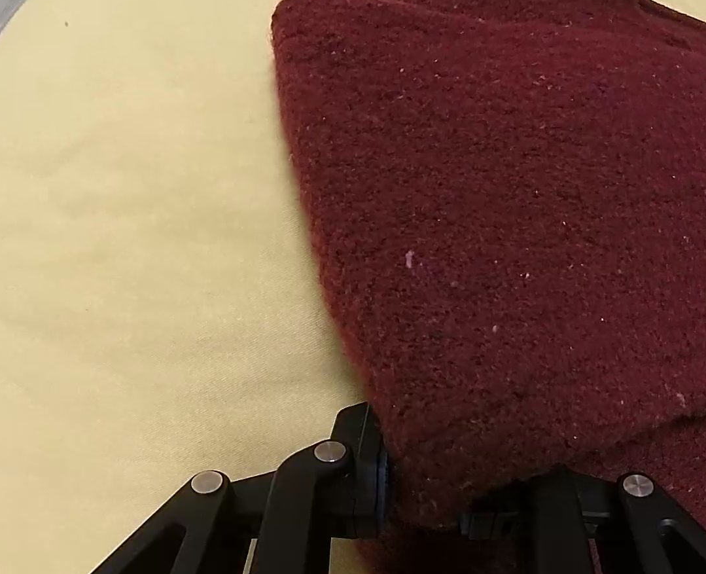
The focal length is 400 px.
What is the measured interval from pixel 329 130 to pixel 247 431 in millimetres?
92

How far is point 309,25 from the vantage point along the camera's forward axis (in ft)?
0.406

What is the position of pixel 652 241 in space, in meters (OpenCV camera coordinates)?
(0.088, -0.013, 0.096)

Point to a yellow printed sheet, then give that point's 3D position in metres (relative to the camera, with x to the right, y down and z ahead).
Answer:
[101,247], at (-0.106, -0.015, 0.144)

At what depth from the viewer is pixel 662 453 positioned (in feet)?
0.260

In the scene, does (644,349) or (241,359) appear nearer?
(644,349)

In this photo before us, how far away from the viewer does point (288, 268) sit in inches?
4.82

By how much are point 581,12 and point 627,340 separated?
141 mm

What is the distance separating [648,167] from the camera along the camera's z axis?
0.102 meters

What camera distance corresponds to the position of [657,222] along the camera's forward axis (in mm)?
97

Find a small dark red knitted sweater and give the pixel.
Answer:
(580, 194)

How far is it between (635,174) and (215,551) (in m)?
0.146

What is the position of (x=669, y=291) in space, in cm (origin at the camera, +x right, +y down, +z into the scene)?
(9.0, 0.2, 9.1)

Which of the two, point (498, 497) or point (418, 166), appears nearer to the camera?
point (498, 497)

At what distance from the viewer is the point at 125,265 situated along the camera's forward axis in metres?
0.138

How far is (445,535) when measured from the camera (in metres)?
0.081

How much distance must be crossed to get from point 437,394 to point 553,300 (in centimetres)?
3.9

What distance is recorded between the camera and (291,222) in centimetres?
13.1

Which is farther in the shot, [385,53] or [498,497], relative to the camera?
[385,53]
